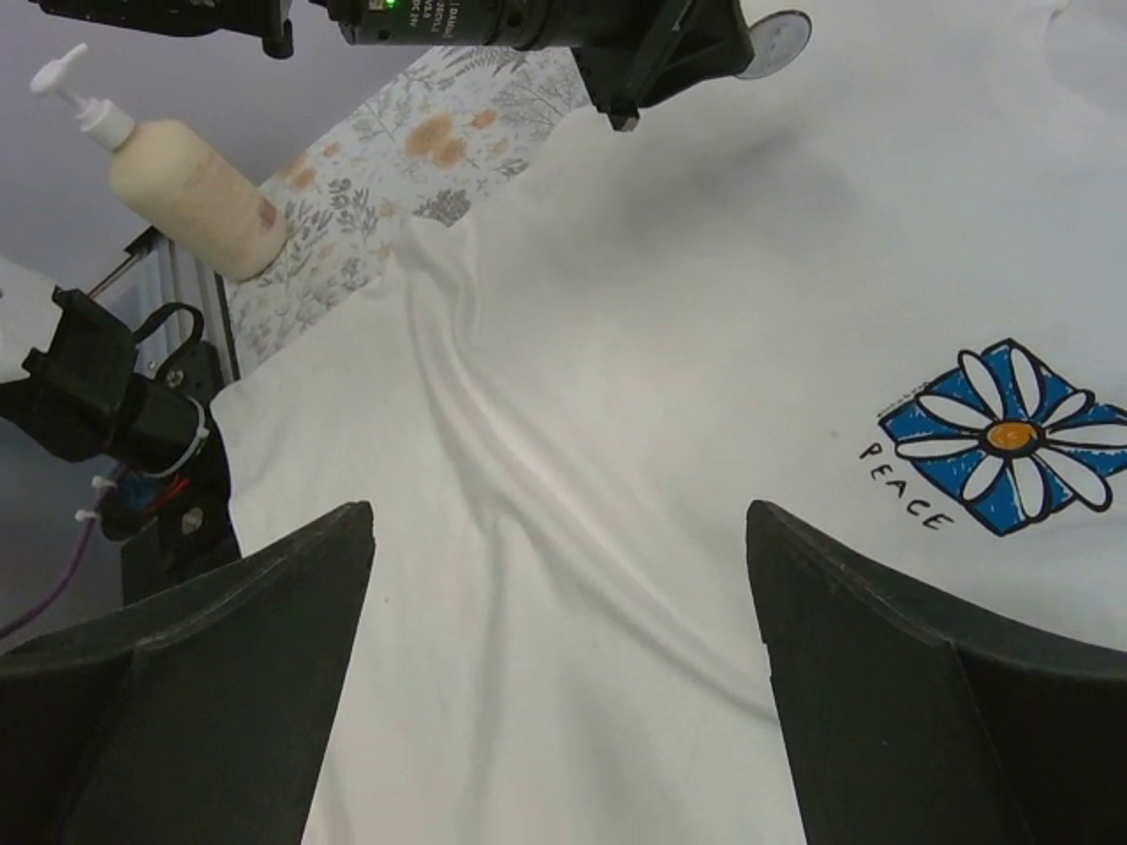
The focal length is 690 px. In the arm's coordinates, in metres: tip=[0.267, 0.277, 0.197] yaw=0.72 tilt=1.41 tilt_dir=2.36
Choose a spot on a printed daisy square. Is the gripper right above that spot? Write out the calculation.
Printed daisy square: pixel (1018, 444)
Going straight down, the gripper lands at: (736, 667)
Error right in the picture ≈ 0.124 m
Error up in the picture ≈ 0.076 m
Picture right, in the arm's axes = (cos(yaw), sin(yaw)) = (cos(0.72), sin(0.72)) = (0.752, 0.659)
Picture up, in the arm's axes = (-sin(yaw), cos(yaw)) = (-0.659, 0.752)
Move = error right * picture right + error up * picture up = 0.124 * (0.752, 0.659) + 0.076 * (-0.659, 0.752) = (0.043, 0.139) m
Goal = tip + move = (0.267, 0.277) + (0.043, 0.139) = (0.310, 0.416) m
Distance to move = sqrt(0.043^2 + 0.139^2) = 0.145 m
Lined up (within 0.02 m)? 0.145 >= 0.02, so no
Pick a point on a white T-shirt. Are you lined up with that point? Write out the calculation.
White T-shirt: pixel (828, 294)
Going straight down, the gripper lands at: (736, 667)
Error right in the picture ≈ 0.069 m
Error up in the picture ≈ 0.175 m
Picture right, in the arm's axes = (cos(yaw), sin(yaw)) = (cos(0.72), sin(0.72)) = (0.752, 0.659)
Picture up, in the arm's axes = (-sin(yaw), cos(yaw)) = (-0.659, 0.752)
Move = error right * picture right + error up * picture up = 0.069 * (0.752, 0.659) + 0.175 * (-0.659, 0.752) = (-0.063, 0.177) m
Goal = tip + move = (0.267, 0.277) + (-0.063, 0.177) = (0.204, 0.454) m
Distance to move = sqrt((-0.063)^2 + 0.177^2) = 0.188 m
Lined up (within 0.02 m)? 0.188 >= 0.02, so no
